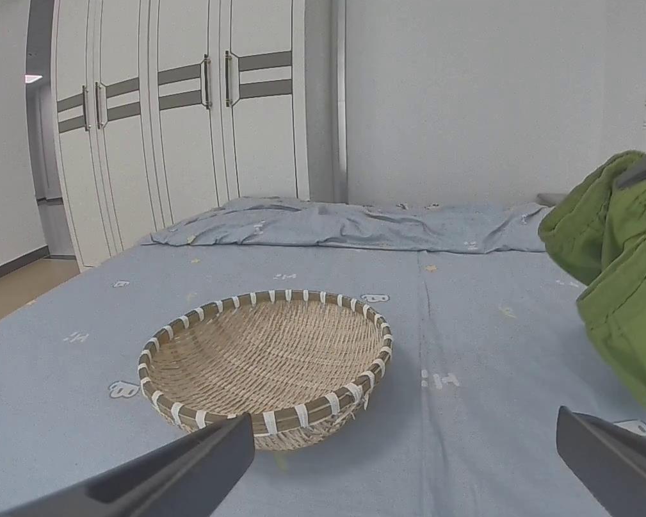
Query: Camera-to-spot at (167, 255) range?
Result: 3.1 feet
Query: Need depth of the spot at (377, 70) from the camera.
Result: 5.5 feet
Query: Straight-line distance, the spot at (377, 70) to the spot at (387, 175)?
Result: 1.9 feet
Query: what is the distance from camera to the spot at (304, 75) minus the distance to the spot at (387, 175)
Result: -1.8 feet
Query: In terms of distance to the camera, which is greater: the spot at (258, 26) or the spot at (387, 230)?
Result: the spot at (258, 26)
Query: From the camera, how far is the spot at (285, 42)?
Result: 4.1 feet
